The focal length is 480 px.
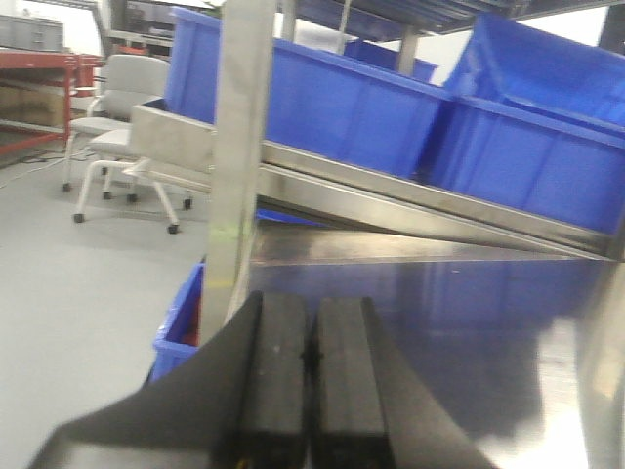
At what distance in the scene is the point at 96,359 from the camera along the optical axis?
139.0 cm

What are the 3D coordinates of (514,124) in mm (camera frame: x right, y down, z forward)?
(317, -134, 722)

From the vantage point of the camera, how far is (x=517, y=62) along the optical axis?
96.0 cm

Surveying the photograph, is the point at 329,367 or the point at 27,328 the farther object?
the point at 27,328

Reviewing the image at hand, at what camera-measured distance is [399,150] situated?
815 millimetres

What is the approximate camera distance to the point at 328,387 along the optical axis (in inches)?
3.22

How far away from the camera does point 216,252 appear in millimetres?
679

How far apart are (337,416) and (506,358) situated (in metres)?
0.383

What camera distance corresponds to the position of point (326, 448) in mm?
73

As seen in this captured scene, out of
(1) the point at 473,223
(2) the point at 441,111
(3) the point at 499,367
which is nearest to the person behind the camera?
(3) the point at 499,367

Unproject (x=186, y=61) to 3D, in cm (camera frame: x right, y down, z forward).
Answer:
(-18.0, -24.1, 76.1)

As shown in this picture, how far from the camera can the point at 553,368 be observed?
1.322ft

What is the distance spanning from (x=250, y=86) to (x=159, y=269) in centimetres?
134.7

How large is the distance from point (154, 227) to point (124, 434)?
2.252m

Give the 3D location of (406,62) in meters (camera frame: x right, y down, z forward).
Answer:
(0.469, -0.676, 2.146)

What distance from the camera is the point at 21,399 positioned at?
48.35 inches

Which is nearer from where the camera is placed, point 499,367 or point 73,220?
point 499,367

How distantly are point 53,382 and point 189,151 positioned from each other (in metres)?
0.941

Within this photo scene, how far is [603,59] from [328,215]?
70.6cm

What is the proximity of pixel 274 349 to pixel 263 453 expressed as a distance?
0.023m

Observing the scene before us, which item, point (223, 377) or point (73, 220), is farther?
point (73, 220)

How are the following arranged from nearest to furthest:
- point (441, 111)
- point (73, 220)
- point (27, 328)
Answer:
point (441, 111)
point (27, 328)
point (73, 220)

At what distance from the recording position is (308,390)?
83mm
